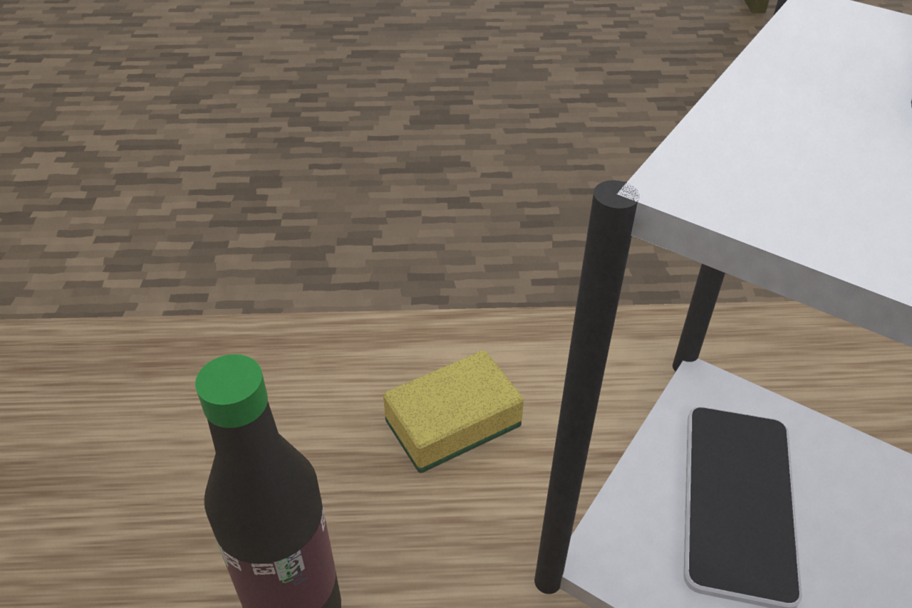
Seen from the camera, pixel (251,129) lies at a depth of 2.6 m.
When the sponge @ (452,410) and the bottle @ (263,495) are compared by distance to the camera, the closer is the bottle.
The distance from the camera to the phone @ (740,510) is 0.6 m.
